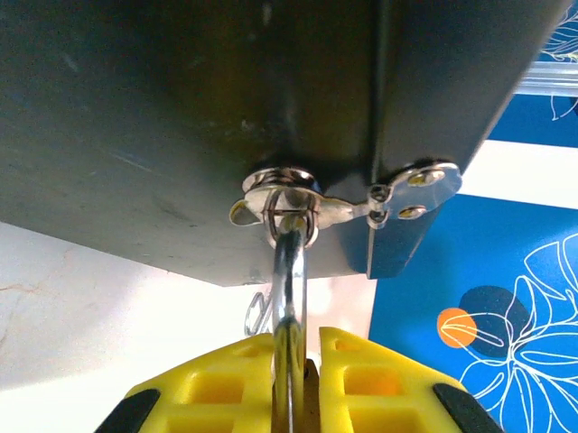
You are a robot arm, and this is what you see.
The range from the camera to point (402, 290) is 59.7 cm.
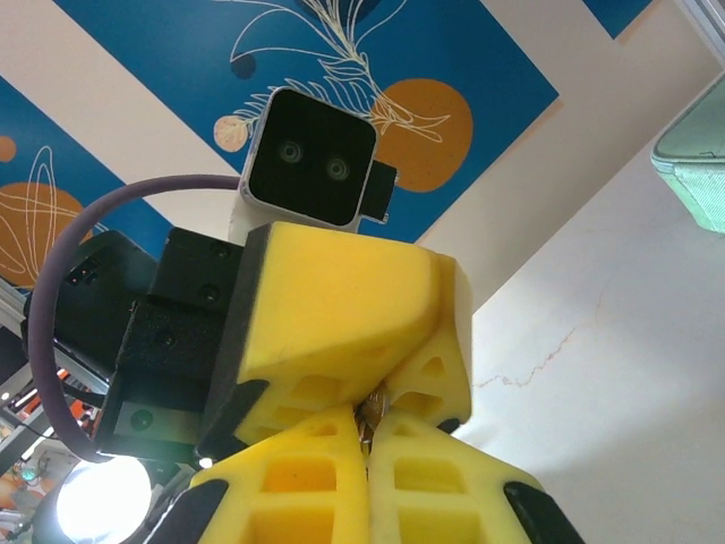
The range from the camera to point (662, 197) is 51.5 cm.
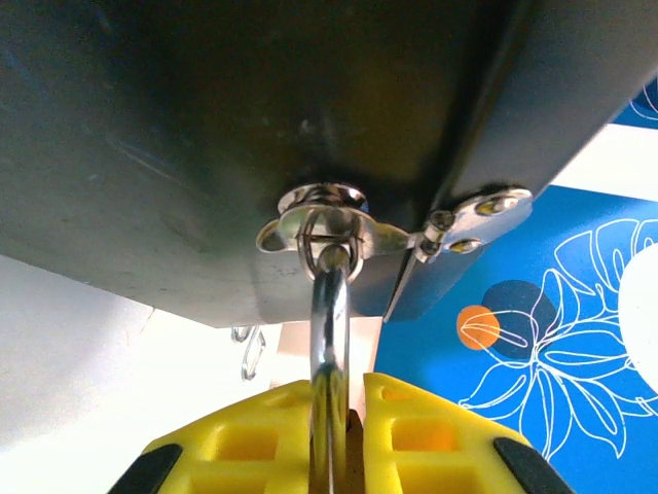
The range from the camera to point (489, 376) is 55.5 cm.
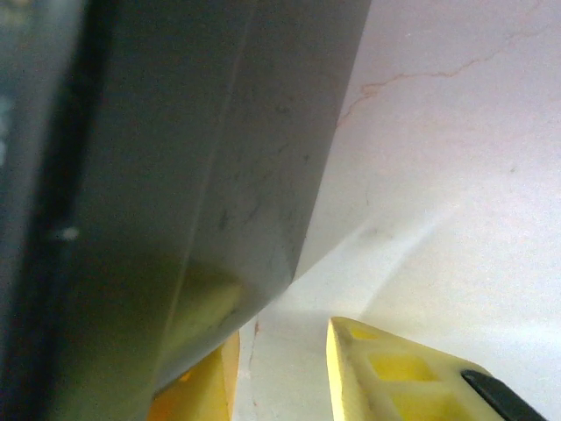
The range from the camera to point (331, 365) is 8.6 cm.
